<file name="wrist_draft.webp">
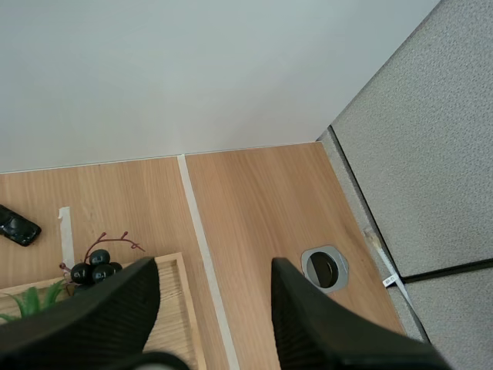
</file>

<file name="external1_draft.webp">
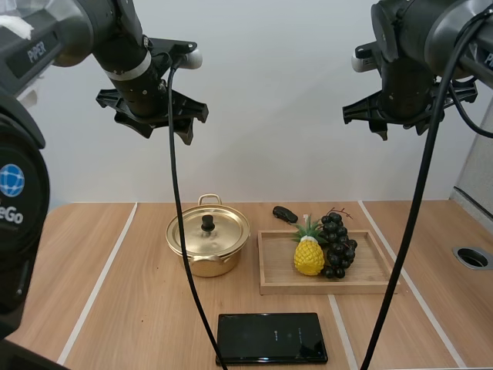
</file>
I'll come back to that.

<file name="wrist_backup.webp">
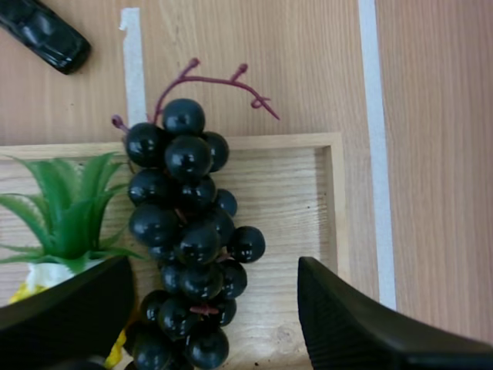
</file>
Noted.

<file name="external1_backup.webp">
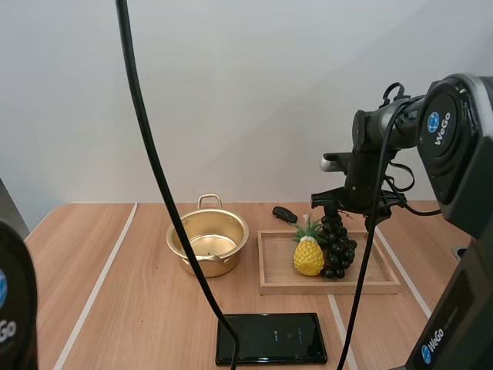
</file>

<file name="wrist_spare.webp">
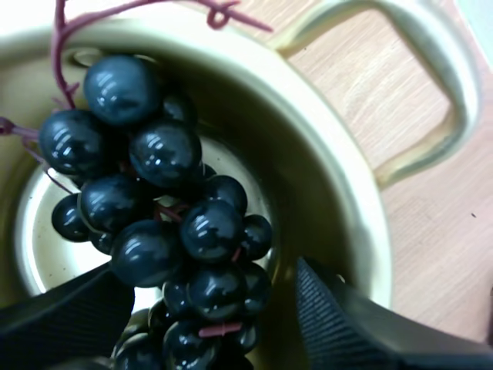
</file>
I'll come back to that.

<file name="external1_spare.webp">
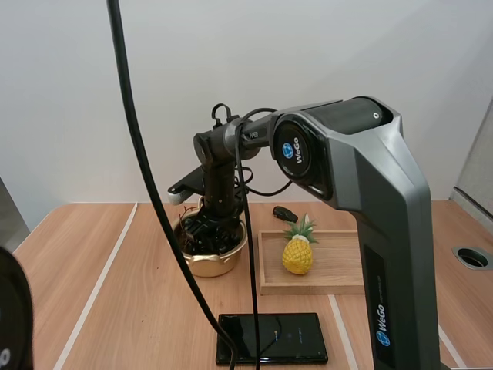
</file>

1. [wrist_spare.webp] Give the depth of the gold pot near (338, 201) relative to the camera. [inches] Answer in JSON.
{"estimate_in": 3.5}
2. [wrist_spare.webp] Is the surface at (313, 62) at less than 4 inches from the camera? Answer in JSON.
{"estimate": false}
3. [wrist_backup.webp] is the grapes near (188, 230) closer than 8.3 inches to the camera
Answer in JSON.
{"estimate": true}
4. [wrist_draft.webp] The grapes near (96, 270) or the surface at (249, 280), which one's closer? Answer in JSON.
{"estimate": "grapes near (96, 270)"}
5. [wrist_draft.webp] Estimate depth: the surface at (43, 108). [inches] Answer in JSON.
{"estimate_in": 12.0}
